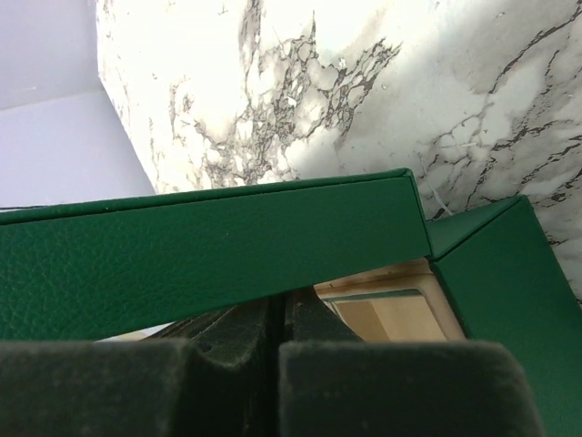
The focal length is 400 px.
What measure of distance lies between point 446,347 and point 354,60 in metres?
0.186

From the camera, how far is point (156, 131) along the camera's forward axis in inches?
20.34

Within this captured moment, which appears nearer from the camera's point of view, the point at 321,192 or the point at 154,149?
the point at 321,192

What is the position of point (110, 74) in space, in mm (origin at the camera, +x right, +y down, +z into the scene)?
(-269, -215, 596)

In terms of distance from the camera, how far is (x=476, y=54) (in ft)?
0.471

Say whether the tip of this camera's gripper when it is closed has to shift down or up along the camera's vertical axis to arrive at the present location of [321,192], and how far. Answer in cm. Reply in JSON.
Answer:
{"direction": "up", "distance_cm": 2.7}

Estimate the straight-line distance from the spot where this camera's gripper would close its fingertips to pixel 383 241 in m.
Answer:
0.046

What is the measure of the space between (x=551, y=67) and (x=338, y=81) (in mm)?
105

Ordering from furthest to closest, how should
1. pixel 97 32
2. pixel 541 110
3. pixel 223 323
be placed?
1. pixel 97 32
2. pixel 541 110
3. pixel 223 323

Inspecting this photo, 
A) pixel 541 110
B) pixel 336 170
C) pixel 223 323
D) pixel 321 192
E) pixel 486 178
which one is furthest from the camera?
pixel 336 170

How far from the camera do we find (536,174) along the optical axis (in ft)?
0.470

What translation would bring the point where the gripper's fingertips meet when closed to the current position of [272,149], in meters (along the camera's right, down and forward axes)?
(-0.013, -0.070, 0.144)

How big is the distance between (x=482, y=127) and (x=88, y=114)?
719 millimetres

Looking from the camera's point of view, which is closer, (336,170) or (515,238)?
(515,238)

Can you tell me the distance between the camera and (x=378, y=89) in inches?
7.43

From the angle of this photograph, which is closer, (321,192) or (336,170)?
(321,192)

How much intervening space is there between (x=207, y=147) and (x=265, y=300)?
31.7 centimetres

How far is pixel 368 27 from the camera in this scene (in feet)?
0.587

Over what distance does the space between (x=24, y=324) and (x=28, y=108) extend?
2.435 ft

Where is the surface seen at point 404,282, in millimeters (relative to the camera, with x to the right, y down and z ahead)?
(37, 21, 127)

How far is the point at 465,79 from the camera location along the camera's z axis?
0.151 m

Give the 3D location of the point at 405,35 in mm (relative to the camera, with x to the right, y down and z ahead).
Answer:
(48, -78, 165)

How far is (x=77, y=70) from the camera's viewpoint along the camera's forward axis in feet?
2.128

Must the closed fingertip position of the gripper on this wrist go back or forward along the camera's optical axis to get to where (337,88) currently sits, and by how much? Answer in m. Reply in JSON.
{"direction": "forward", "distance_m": 0.063}

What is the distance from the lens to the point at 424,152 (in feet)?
0.596

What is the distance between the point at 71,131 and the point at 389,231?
0.722 m

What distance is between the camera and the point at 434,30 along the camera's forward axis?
154 mm
